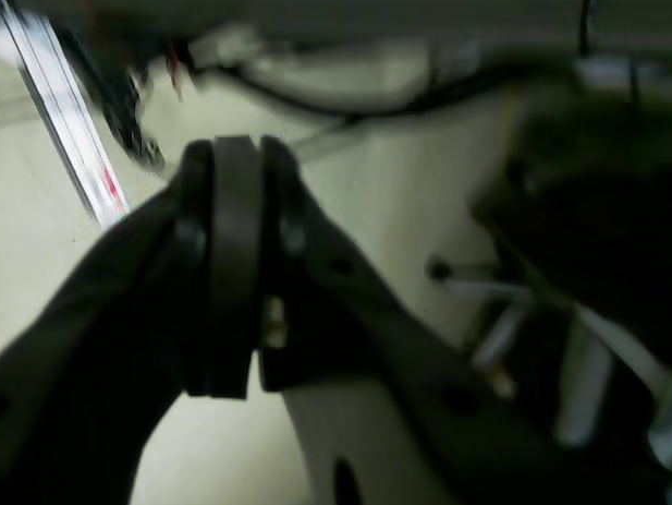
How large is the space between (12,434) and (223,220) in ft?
0.159

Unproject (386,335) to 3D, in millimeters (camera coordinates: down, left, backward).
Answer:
(10, -6, -76)

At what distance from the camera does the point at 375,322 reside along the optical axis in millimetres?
78

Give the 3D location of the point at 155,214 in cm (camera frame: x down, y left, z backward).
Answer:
(-0.6, 3.0, -9.5)

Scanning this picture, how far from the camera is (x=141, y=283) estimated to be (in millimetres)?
82

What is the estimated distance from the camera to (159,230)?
9.1 cm

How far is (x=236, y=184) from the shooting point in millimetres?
99

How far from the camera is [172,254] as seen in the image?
0.091 m

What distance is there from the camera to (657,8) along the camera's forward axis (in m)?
0.210

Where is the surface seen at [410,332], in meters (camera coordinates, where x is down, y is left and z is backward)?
(0.010, -0.009, -0.077)

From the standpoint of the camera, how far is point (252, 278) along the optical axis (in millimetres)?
96

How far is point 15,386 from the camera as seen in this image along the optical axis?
2.40 inches

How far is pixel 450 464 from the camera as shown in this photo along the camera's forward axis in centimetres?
6.0
